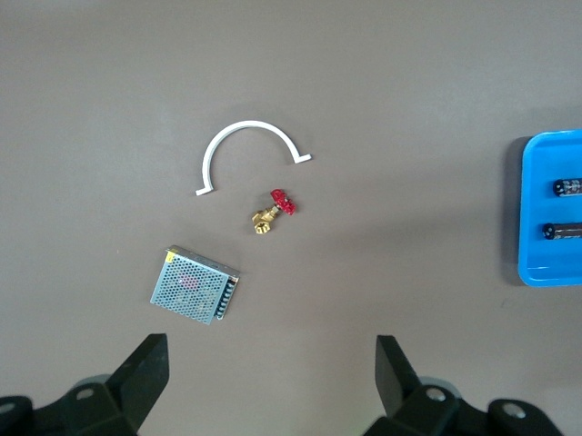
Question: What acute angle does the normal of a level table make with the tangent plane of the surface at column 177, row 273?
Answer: 85°

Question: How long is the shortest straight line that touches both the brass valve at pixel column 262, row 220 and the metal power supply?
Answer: 8cm

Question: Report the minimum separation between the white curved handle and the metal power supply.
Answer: 9cm

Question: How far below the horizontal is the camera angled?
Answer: 81°

